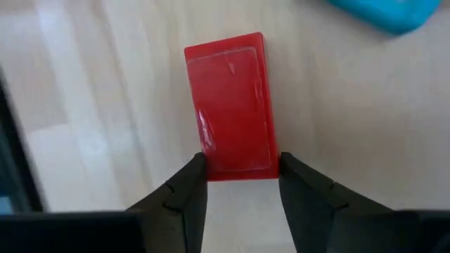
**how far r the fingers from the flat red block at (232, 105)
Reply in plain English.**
Measured from the fingertips, the flat red block at (232, 105) is 3.3 centimetres away.

